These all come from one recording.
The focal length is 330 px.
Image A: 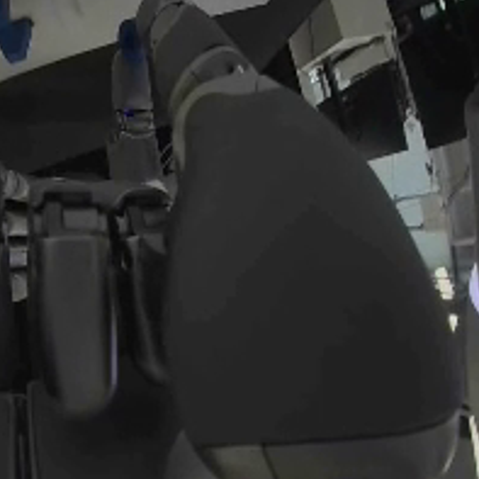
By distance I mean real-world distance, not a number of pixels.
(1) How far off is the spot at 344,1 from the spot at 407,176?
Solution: Approximately 1.82m
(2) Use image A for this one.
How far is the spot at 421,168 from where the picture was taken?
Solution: Approximately 2.57m
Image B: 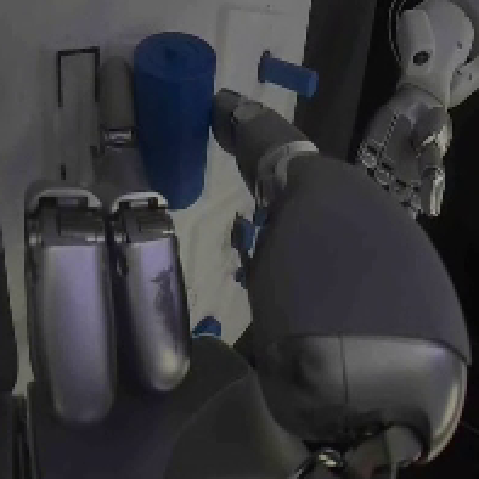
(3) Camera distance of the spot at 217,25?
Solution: Approximately 0.18m
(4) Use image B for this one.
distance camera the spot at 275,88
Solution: Approximately 0.27m
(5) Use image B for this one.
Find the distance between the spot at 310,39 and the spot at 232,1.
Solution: Approximately 0.16m
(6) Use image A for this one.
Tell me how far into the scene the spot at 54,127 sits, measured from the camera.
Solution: Approximately 0.36m
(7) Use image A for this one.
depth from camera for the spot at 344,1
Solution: Approximately 1.25m
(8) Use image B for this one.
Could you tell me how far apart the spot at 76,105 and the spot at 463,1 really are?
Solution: Approximately 0.45m
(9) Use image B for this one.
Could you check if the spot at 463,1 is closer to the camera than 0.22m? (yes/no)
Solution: No
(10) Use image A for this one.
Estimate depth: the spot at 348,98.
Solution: Approximately 1.60m
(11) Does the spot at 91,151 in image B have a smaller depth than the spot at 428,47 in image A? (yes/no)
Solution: Yes
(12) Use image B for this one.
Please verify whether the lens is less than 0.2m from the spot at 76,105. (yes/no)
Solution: Yes
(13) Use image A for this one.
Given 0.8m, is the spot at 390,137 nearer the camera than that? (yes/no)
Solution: No
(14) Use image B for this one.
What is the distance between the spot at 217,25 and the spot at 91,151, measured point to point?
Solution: Approximately 0.10m
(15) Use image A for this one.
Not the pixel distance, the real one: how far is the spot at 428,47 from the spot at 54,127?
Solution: Approximately 1.18m
